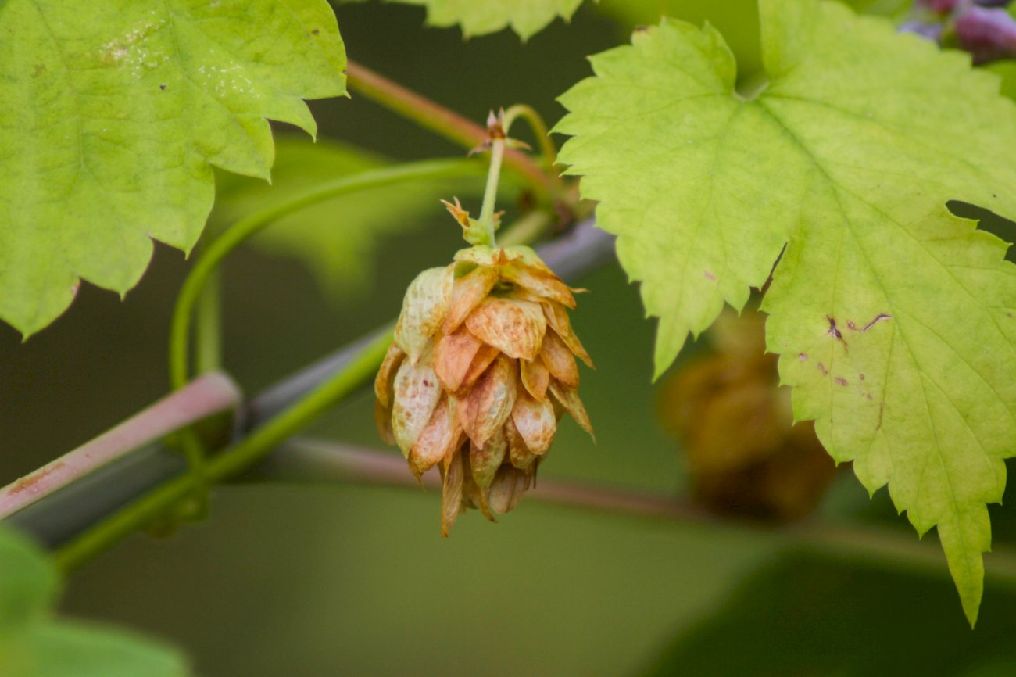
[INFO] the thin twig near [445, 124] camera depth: 18cm
